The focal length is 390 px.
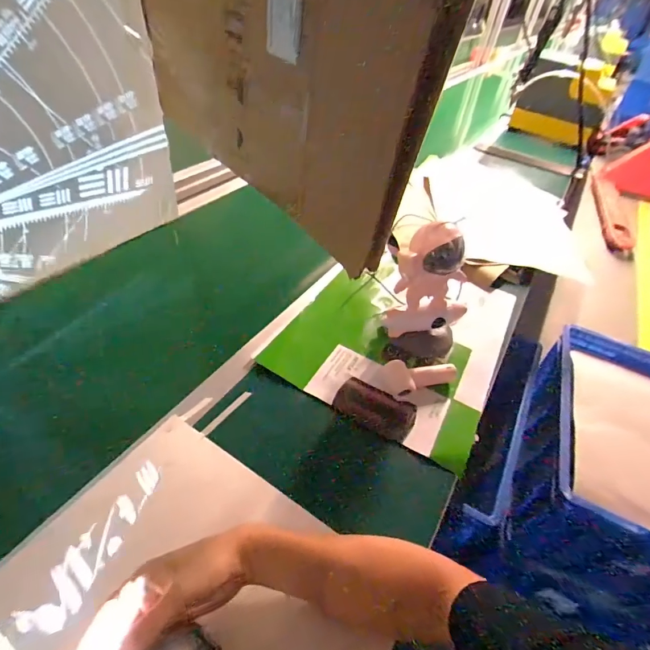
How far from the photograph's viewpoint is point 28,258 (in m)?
0.72

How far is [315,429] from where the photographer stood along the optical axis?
0.62m

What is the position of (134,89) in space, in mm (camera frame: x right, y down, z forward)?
(-371, -460, 752)

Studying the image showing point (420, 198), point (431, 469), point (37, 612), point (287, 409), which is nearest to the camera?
point (37, 612)

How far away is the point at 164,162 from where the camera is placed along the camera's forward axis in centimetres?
92.1

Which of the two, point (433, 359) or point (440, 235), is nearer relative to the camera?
point (440, 235)

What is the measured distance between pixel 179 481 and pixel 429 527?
35.2 cm

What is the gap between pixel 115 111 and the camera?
2.409 ft

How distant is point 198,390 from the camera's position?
610mm

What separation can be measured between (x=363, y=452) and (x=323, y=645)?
24.8cm

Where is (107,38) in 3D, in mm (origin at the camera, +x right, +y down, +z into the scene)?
(-382, -503, 679)

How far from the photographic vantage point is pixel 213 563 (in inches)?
14.55

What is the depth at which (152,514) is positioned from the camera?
0.47 metres

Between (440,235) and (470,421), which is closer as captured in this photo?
(440,235)

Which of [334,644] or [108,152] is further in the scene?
[108,152]

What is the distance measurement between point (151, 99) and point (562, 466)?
3.917 ft

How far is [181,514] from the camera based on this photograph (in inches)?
18.40

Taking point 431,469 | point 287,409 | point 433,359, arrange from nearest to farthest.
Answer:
point 431,469, point 287,409, point 433,359

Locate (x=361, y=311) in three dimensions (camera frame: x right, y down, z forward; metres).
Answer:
(0.079, -0.029, 0.846)

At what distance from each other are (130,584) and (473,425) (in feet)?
1.74

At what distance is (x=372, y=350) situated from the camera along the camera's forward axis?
30.52 inches

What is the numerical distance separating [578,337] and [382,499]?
1491mm

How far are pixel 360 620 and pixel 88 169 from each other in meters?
0.85
